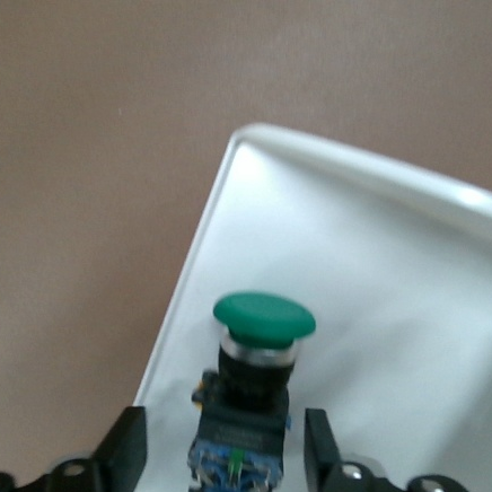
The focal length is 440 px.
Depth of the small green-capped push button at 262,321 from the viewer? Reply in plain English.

The range from the camera to the small green-capped push button at 262,321 is 0.169 m.

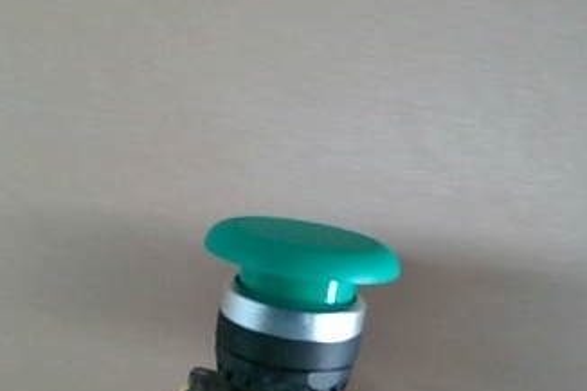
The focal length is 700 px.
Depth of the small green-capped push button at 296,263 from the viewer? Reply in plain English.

The range from the camera to the small green-capped push button at 296,263 is 0.131 m.

